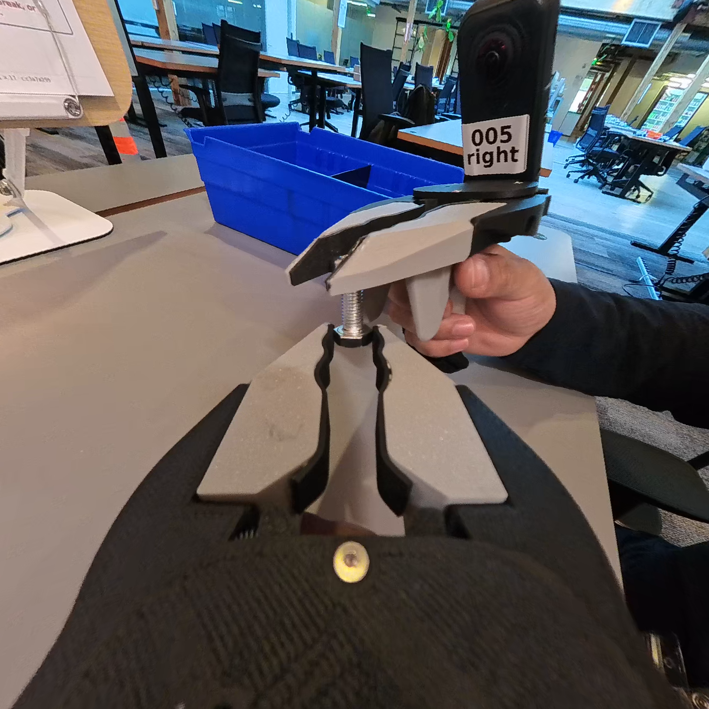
How far is the point at 675,151 from where the picture was taken?
410.6cm
What's the depth to the point at 474,104?
17.0cm
I want to know how far the point at 487,475 is from the camera.
6.8cm
What's the distance to the point at 13,19 from the camera position?
22.5cm
Figure out whether the point at 505,403 or the point at 289,116 is nearer the camera.
The point at 505,403
What's the z-distance of the point at 681,278 from the camera?
217.7cm
What's the 3D distance the point at 681,278 to the point at 474,104?
309.8cm
Quick check: how far is the point at 13,19 from the point at 675,151?
660.5cm
